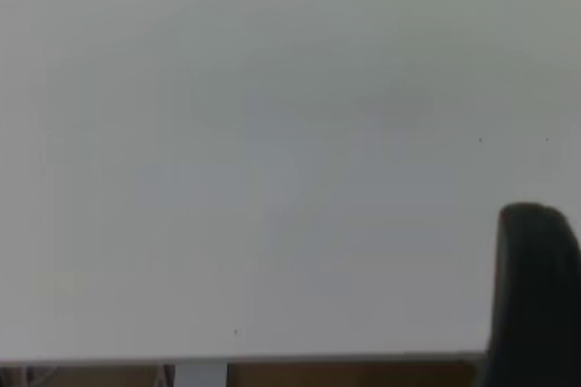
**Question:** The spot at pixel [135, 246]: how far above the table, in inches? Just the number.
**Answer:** 0.0

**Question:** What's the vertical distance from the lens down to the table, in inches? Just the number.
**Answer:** 18.4

